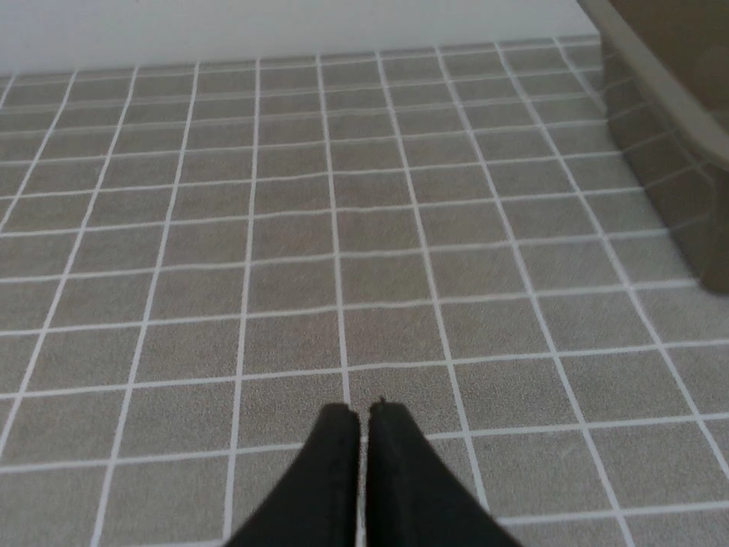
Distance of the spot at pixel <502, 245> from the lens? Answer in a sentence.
From the viewpoint of this photo, the spot at pixel <502, 245> is 371mm away.
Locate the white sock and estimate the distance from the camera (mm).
This image doesn't seem to have a white sock in it.
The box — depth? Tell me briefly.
Judging by eye, the box is 278mm from the camera.
